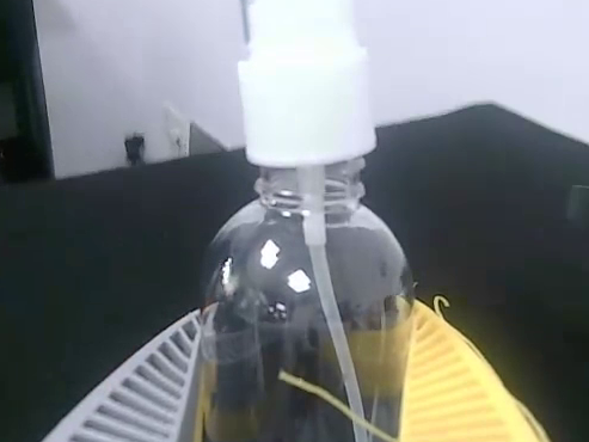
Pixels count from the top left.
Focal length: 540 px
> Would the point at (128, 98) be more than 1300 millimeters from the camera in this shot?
Yes
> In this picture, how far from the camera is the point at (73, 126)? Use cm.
187.4 centimeters
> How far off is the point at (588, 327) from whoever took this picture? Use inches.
13.9 inches
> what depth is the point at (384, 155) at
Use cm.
55.3 centimeters
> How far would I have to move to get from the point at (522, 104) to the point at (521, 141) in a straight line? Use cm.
11.7 centimeters
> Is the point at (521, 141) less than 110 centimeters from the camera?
Yes
